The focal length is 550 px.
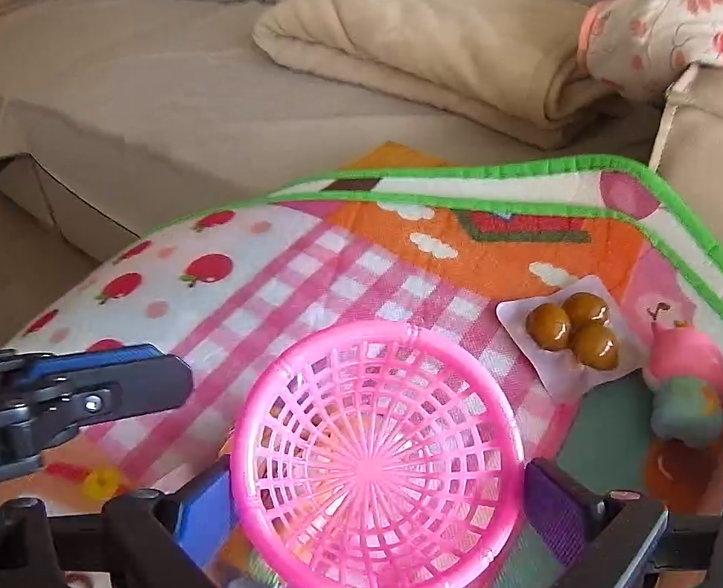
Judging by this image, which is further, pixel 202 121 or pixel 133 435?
pixel 202 121

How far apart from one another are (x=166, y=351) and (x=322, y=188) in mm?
179

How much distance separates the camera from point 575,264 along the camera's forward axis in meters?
0.342

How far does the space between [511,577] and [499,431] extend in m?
0.110

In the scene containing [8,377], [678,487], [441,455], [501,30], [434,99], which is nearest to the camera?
[441,455]

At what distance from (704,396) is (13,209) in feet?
5.064

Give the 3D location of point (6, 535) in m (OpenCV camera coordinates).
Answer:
(-0.059, 0.038, 0.071)

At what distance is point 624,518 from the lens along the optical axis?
0.262 ft

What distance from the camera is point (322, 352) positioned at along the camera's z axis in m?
0.129

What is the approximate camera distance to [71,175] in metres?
0.876

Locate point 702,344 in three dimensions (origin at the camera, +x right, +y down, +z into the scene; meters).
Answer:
(0.177, 0.024, 0.249)

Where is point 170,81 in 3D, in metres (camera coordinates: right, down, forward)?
(-0.289, -0.325, 0.766)

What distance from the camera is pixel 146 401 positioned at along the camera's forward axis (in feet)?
0.534

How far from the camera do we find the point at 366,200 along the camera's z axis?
38.0 cm

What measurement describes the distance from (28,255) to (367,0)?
979mm

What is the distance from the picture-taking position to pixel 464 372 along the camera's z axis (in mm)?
131

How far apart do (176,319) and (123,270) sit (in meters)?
0.080

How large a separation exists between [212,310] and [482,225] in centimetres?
18.3

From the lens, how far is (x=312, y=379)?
128 mm

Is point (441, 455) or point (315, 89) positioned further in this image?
point (315, 89)

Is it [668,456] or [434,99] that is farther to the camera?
[434,99]

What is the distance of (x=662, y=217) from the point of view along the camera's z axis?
348 millimetres

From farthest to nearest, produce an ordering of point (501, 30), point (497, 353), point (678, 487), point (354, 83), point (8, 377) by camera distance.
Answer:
point (354, 83) → point (501, 30) → point (497, 353) → point (678, 487) → point (8, 377)
